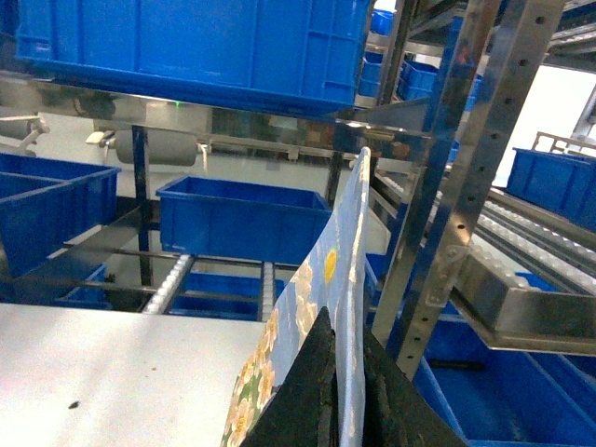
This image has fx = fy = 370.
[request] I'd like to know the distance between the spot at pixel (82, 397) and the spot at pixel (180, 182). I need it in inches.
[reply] Estimated: 30.9in.
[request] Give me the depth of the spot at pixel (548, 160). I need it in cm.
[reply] It's 119.4cm away.
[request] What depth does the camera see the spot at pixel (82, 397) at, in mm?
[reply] That's 467mm.
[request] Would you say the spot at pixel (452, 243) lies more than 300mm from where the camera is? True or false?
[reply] True
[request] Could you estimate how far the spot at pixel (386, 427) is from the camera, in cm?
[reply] 6.3cm or so.
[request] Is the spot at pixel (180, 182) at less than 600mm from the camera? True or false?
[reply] False
